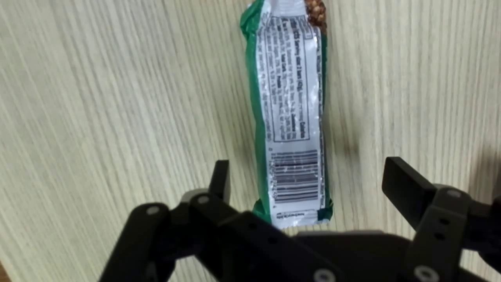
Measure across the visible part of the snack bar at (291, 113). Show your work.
Physical size ≈ 3.7 cm
Opposite edges: (254, 115), (323, 112)
Apparent size = √((323 − 254)² + (115 − 112)²) = 69 px
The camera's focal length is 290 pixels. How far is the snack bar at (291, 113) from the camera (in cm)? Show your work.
Distance = focal length × physical size / apparent size = 290 × 3.7 / 69 = 15.6 cm
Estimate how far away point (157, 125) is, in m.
0.174
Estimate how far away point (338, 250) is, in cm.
8.6
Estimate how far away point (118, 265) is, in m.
0.080
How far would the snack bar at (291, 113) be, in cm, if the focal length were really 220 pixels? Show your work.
Distance = focal length × physical size / apparent size = 220 × 3.7 / 69 = 11.8 cm
